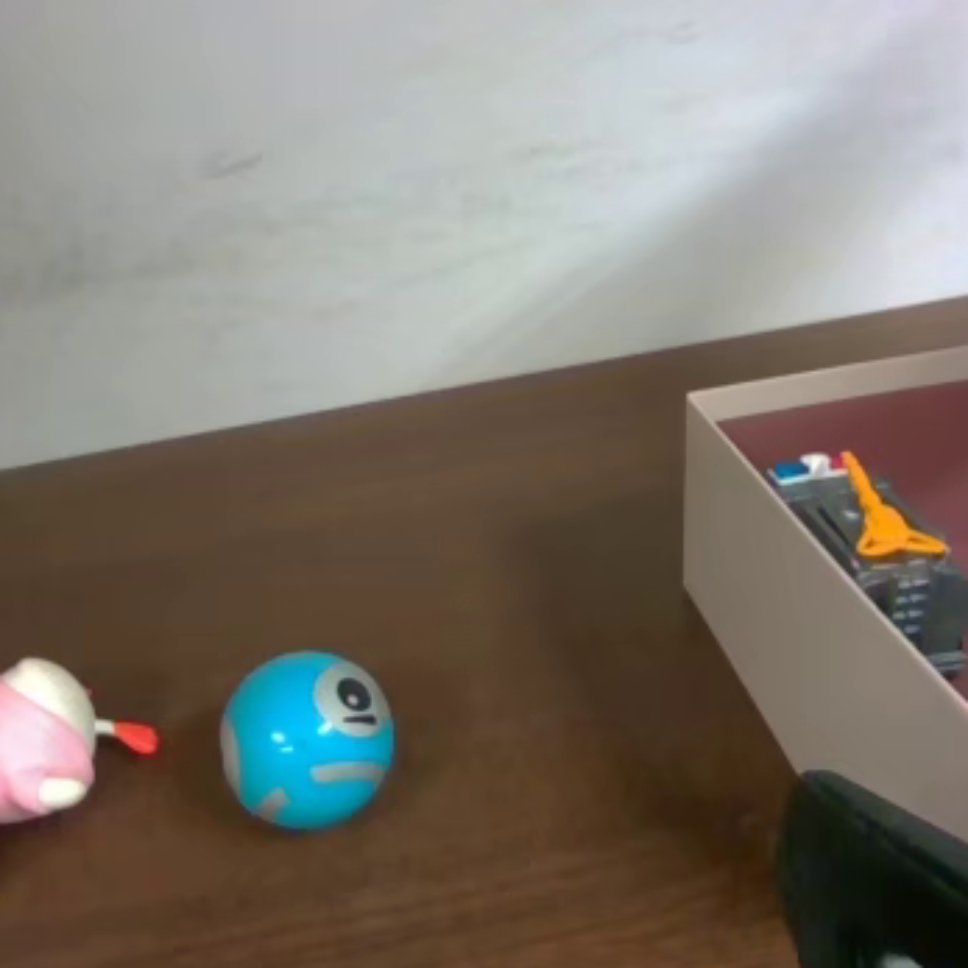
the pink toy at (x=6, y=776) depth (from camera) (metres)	0.320
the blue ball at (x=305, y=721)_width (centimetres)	5.7
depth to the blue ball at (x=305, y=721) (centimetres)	28.8
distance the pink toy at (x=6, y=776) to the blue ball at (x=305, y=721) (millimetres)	115
